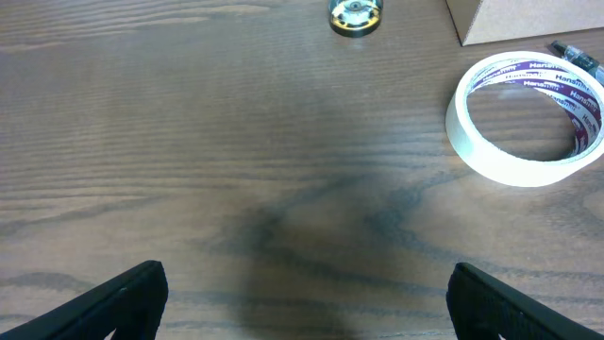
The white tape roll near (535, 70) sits 22 cm from the gripper's fingertips.
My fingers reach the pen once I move 20 cm right, 5 cm up and 17 cm forward.
